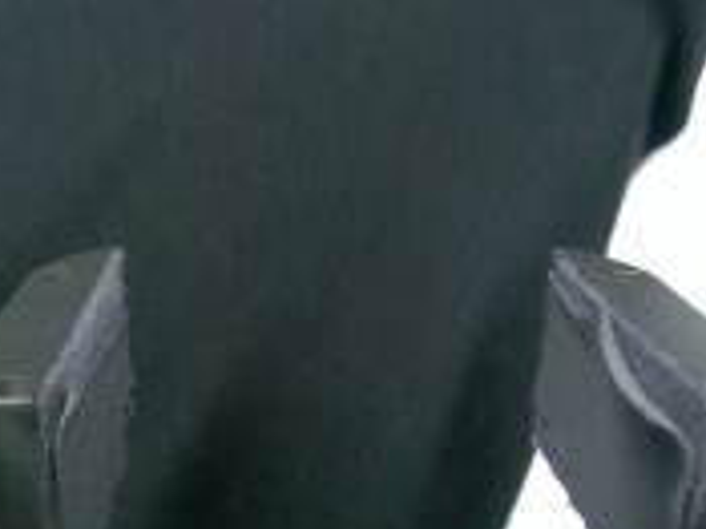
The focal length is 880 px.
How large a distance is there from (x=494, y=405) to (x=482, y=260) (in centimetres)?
2.9

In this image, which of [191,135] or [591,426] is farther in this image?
[191,135]

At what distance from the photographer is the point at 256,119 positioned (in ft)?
0.588

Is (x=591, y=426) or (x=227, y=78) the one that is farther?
(x=227, y=78)

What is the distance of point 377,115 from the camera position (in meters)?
0.181

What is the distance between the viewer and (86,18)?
0.187 m

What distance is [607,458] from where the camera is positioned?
0.093 meters

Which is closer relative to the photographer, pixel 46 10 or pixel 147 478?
pixel 147 478

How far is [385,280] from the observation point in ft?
0.553

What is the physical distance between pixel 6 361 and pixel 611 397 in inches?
2.37

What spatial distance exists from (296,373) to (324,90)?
2.32 inches

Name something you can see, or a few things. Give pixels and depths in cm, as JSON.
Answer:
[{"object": "dark cloth", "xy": [26, 66], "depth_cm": 18.2}]

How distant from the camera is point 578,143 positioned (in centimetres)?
17.9

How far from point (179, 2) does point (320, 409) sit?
0.092m

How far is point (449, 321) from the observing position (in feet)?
0.540

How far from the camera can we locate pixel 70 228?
16.8 cm

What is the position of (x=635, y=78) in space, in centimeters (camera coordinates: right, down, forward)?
(5.6, -3.6, 18.5)

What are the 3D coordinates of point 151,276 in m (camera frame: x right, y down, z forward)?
(-0.039, 0.002, 0.167)
